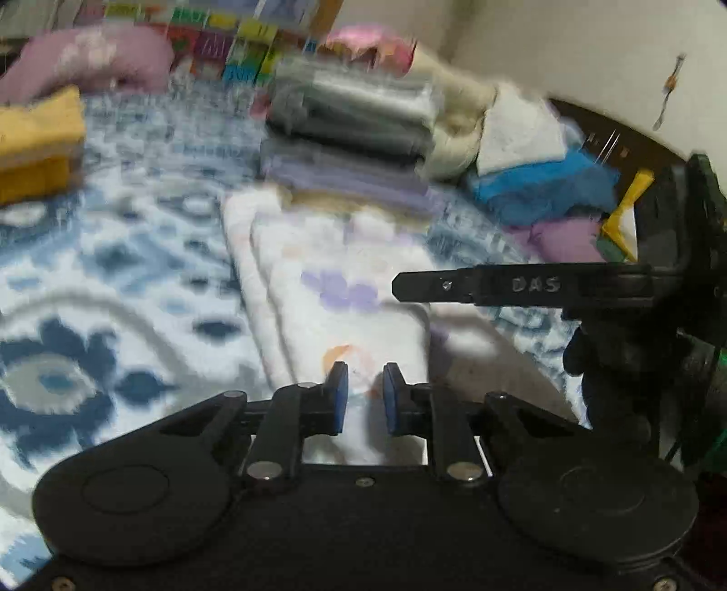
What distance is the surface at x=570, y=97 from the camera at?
105.1 cm

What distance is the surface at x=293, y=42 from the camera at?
125.8 cm

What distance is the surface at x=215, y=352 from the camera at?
18.1 cm

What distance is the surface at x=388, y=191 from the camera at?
45.3 cm

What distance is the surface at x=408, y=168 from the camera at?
46.6 cm

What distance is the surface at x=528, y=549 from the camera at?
3.9 cm

